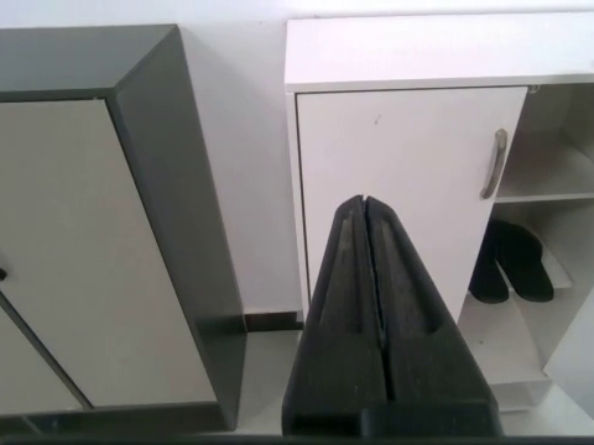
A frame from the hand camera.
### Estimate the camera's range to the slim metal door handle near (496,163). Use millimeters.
497 millimeters.

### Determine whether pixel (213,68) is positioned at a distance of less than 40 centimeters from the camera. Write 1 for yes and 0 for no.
0

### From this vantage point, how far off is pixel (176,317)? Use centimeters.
67.8 centimeters.

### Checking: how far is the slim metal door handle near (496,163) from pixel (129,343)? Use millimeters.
653 millimeters.

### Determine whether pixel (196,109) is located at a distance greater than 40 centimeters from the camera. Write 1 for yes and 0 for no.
1

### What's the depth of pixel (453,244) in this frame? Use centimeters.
58.9 centimeters.

